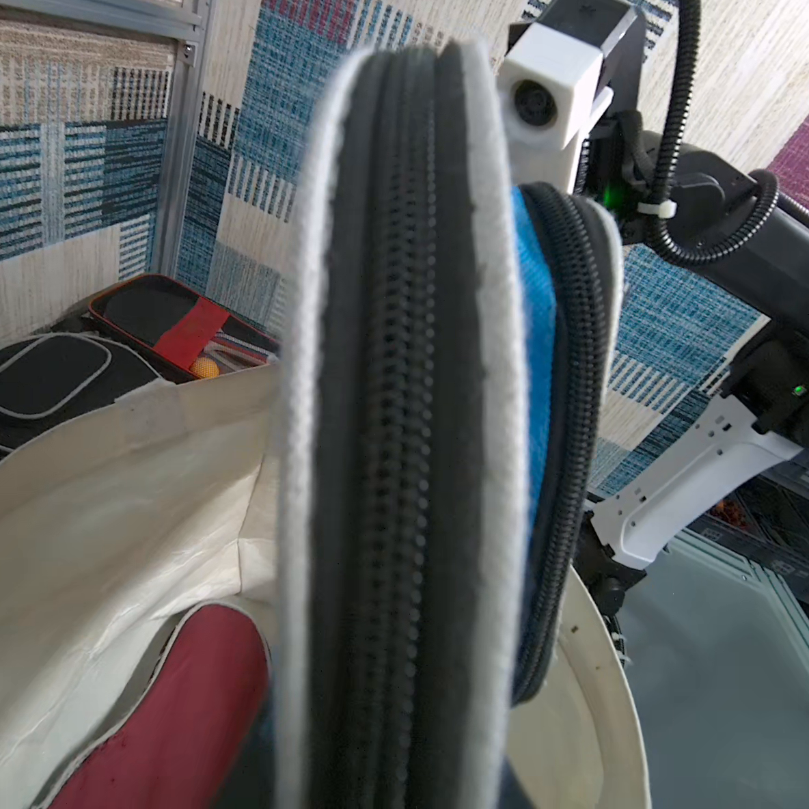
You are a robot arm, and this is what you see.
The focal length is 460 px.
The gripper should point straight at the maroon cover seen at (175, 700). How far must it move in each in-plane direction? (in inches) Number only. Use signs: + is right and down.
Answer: -5.2, 9.1
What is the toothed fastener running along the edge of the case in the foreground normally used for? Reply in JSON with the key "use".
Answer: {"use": "opening and closing the case"}
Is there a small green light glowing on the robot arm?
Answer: Yes, there is.
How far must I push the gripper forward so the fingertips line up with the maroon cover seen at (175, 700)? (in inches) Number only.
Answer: 5.0
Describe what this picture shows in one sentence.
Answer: A zippered case with pale edging is seen close up above a cream fabric bin holding a dark red item, with a black and white robot arm and a patterned blue and beige backdrop behind.
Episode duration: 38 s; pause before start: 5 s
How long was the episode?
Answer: 38 s
